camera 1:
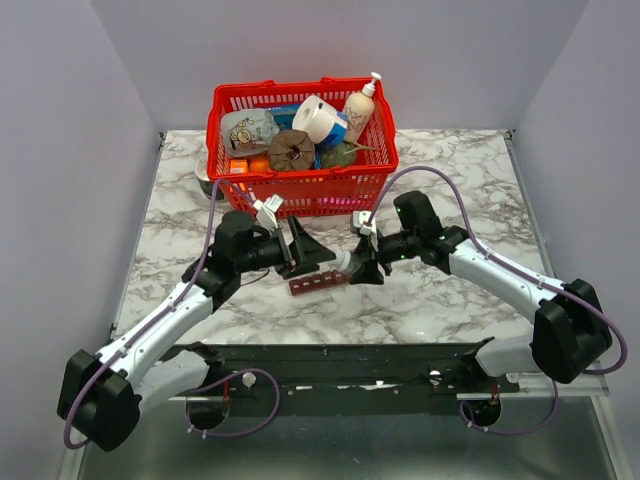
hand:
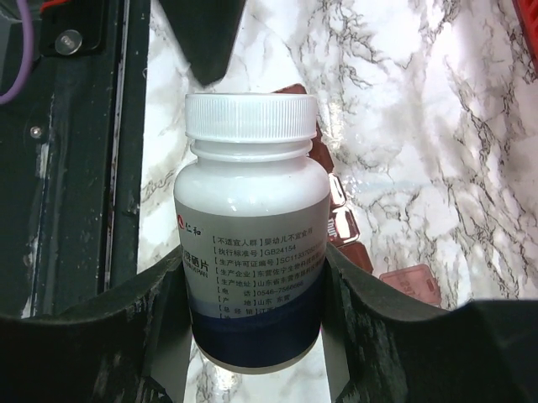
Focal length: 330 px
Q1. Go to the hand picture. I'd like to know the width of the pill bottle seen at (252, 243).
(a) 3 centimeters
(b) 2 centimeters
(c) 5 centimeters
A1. c

